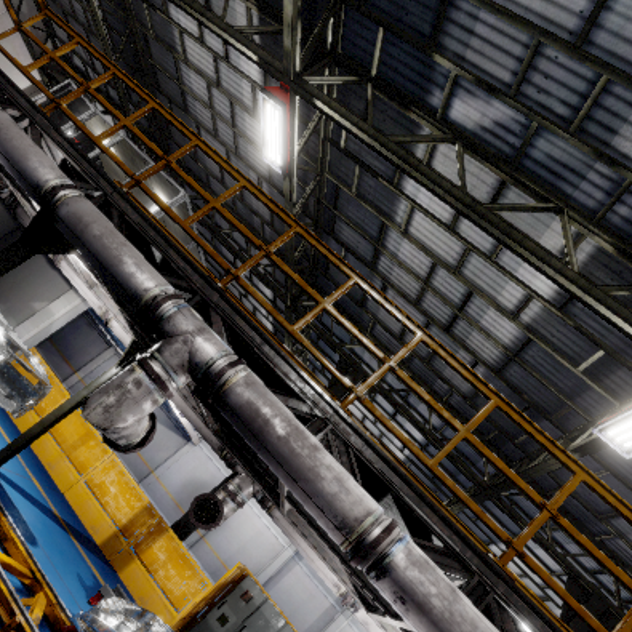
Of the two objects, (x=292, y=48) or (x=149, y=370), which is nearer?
(x=149, y=370)

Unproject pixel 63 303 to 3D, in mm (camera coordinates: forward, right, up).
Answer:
(13468, -7015, 336)

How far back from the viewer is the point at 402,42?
8.44m

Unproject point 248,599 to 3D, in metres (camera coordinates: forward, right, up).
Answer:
(11.87, -1.66, -6.89)

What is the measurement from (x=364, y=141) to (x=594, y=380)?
234 inches

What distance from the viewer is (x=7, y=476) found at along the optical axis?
8.88 metres

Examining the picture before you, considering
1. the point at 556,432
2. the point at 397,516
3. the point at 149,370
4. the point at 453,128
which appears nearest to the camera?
the point at 149,370

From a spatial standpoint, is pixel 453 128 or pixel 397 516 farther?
pixel 453 128

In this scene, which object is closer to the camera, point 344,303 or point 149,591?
point 149,591

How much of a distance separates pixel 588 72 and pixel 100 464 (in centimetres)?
1201

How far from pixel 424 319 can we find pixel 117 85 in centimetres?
1130

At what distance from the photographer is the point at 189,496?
88.6 ft

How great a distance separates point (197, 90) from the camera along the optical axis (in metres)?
14.2

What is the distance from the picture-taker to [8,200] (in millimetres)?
11522

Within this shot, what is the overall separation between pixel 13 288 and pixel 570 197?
542 inches

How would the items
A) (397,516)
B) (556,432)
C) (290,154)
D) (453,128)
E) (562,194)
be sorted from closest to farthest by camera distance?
(397,516)
(562,194)
(453,128)
(290,154)
(556,432)

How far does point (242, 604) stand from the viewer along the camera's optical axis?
38.8ft

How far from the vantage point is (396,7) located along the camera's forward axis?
26.7ft

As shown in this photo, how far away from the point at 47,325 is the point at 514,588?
12713 millimetres

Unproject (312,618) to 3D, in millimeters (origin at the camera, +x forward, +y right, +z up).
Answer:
(24644, -246, -15104)

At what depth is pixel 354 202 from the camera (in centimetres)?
1198

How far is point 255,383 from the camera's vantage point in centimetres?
475

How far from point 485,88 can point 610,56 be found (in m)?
1.64
